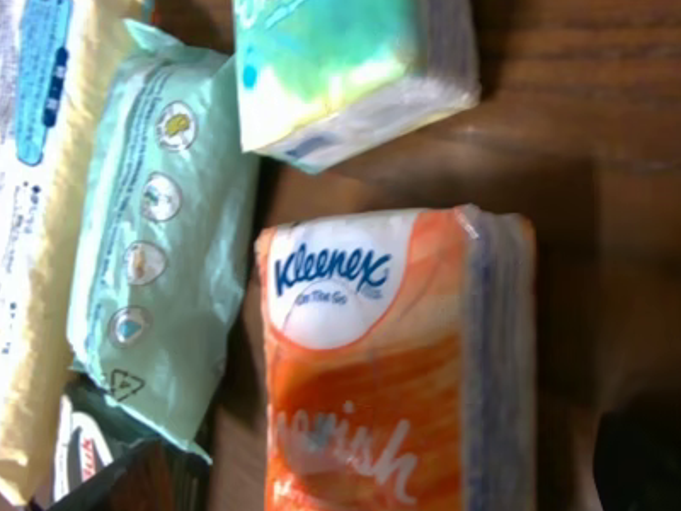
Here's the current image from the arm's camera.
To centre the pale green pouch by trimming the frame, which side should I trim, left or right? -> right
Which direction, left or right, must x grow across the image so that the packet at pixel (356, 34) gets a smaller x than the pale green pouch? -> left
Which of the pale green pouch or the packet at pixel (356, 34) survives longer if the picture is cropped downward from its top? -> the pale green pouch
